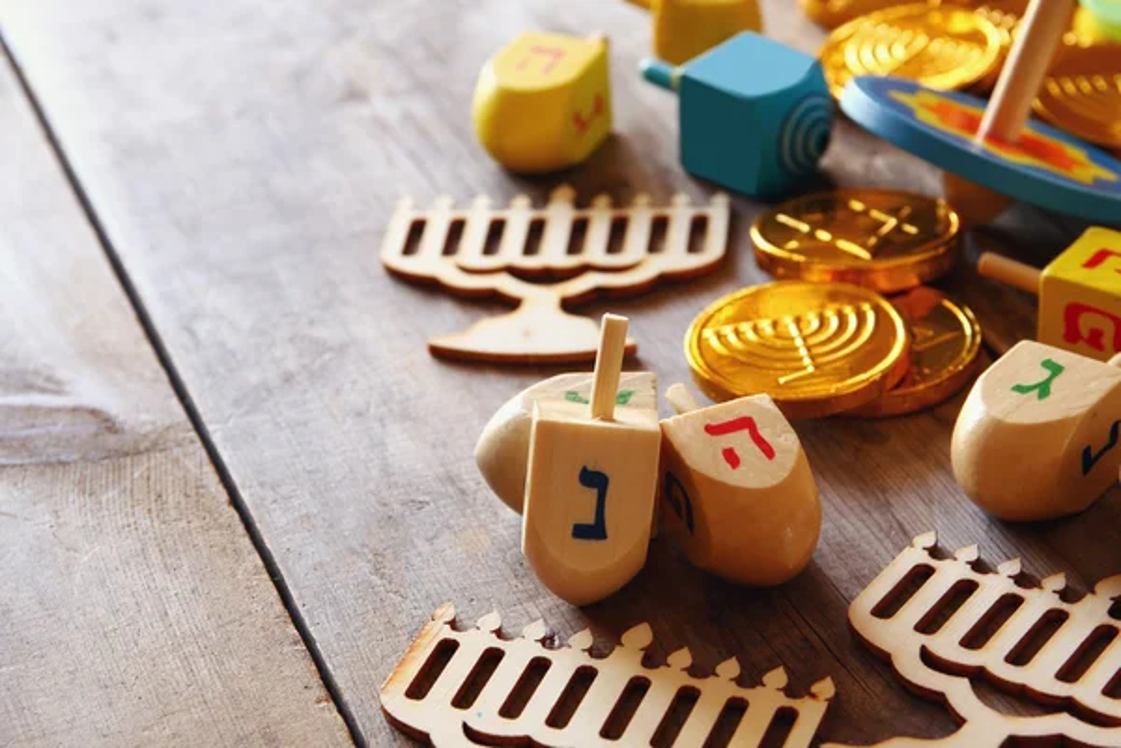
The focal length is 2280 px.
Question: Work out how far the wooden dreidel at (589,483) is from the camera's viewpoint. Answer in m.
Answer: Approx. 0.345 m.

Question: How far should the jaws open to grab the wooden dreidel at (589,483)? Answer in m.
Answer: Approx. 0.019 m.

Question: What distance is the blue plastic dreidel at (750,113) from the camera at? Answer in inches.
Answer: Approx. 17.3 in.

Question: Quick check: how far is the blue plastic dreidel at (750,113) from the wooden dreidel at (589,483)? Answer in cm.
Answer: Approx. 12.1 cm.

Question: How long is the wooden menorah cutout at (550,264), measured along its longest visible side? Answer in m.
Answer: Approx. 0.064 m.

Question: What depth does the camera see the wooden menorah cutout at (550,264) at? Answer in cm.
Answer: Approx. 43.1 cm.

